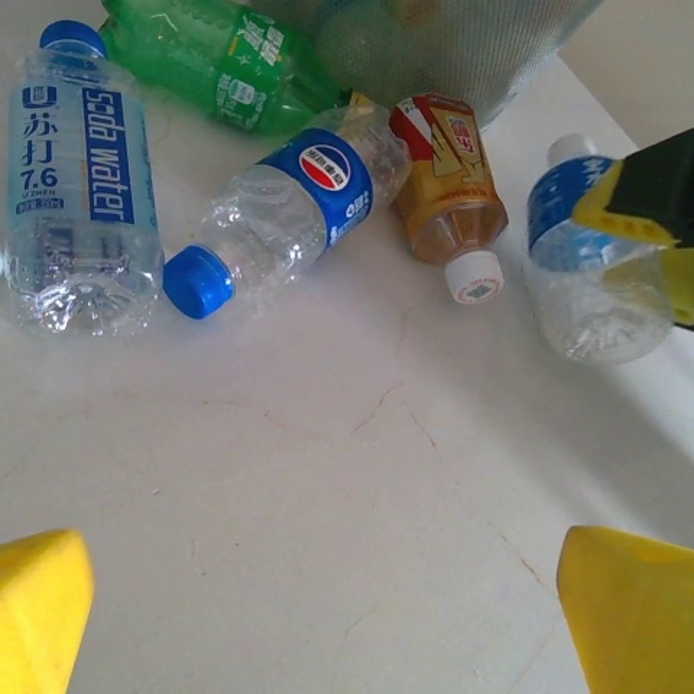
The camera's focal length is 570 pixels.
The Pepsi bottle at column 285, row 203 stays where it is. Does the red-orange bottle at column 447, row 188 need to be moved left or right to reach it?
left

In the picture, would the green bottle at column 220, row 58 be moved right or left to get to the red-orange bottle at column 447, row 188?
right

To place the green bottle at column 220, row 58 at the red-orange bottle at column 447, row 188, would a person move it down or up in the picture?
down

